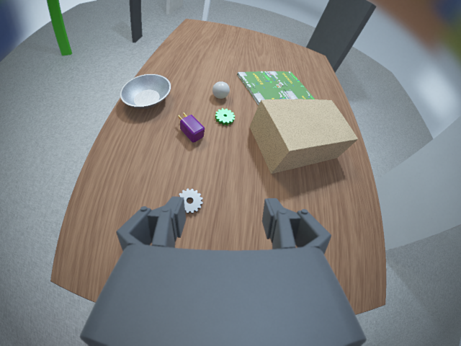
In the tool frame, the ball is offset from the fingertips by one centimetre to the left, ten centimetres up and thirty-four centimetres forward.
In this image, the gear at [194, 198] sits on the gripper's left.
The left/right gap between the gripper fingers and the box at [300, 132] measures fourteen centimetres to the right.
To center on the bowl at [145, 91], the arm must translate left.
The sideways and vertical offset from the gripper's axis to the charger is six centimetres to the left and three centimetres up.
